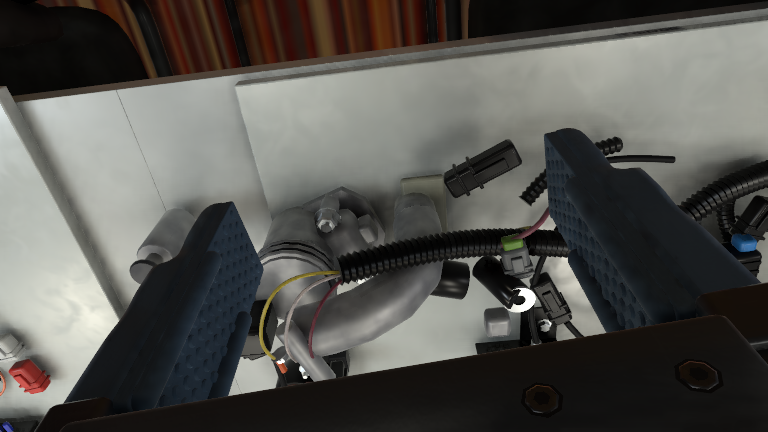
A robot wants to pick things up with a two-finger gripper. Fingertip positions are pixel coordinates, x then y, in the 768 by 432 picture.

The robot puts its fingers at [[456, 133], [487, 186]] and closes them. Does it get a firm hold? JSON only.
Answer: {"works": true}

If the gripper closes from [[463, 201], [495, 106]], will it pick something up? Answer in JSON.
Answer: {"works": false, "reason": "blocked"}

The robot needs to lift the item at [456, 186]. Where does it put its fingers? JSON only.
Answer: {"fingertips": [[466, 125], [491, 187]]}

